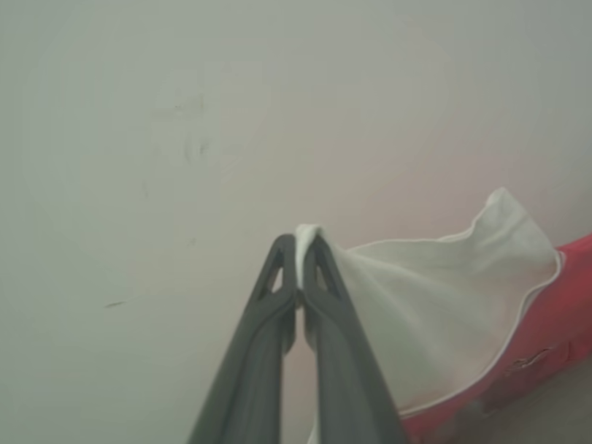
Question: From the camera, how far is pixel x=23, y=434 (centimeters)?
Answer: 31.4

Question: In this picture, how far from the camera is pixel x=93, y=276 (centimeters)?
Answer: 29.4

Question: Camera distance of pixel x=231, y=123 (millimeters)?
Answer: 287

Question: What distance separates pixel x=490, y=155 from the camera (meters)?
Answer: 0.334

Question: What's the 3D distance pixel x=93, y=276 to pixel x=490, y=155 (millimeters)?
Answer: 368

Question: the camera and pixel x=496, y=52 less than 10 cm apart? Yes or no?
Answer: No

